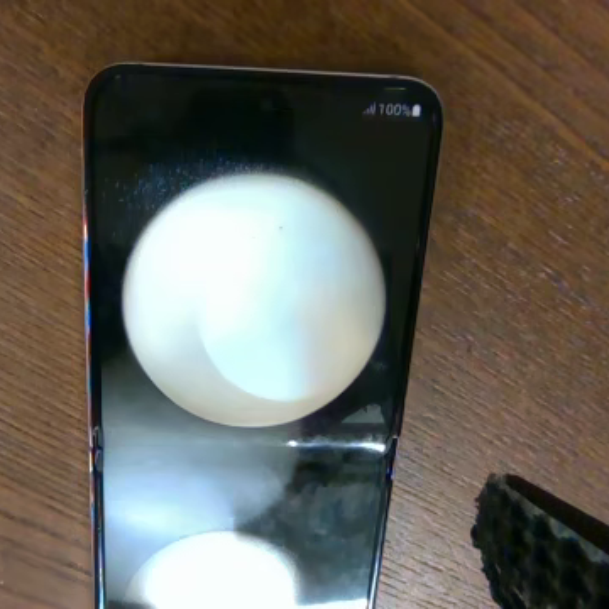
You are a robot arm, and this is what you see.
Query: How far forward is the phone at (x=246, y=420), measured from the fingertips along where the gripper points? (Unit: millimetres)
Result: 32 millimeters
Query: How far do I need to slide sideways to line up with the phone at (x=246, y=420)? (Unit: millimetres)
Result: right 3 millimeters
